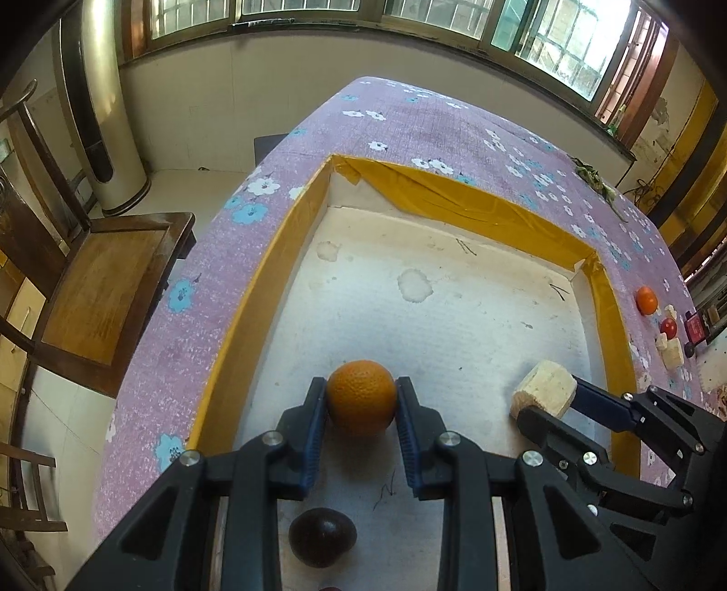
will need to grip the orange tangerine at 361,397, how wide is it
27 mm, roughly.
Compute the norm of the vector from the orange tangerine at 361,397 to the dark fruit at 323,537.
Around 59 mm, point to point.
As seen in the photo, which lies farther from the camera: the yellow-rimmed shallow box at 477,204 or the dark fruit at 323,537?
The more distant is the yellow-rimmed shallow box.
Estimate the camera's range to the cube at 543,394.
It's about 117 mm away.
